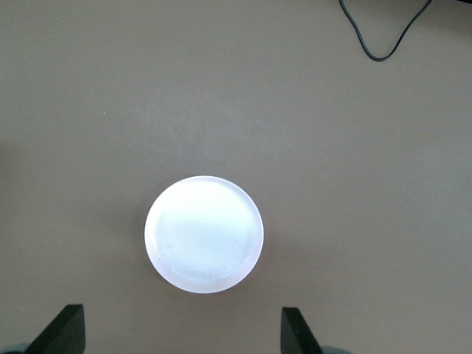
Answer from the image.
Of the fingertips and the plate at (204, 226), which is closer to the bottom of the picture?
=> The fingertips are nearer the bottom of the picture than the plate at (204, 226).
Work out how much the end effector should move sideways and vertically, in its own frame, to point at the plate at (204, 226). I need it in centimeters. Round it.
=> Shift 1 cm to the right and 4 cm down.
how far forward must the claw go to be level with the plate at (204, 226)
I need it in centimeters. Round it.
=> Estimated 37 cm.
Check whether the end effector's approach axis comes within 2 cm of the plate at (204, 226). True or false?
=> False.
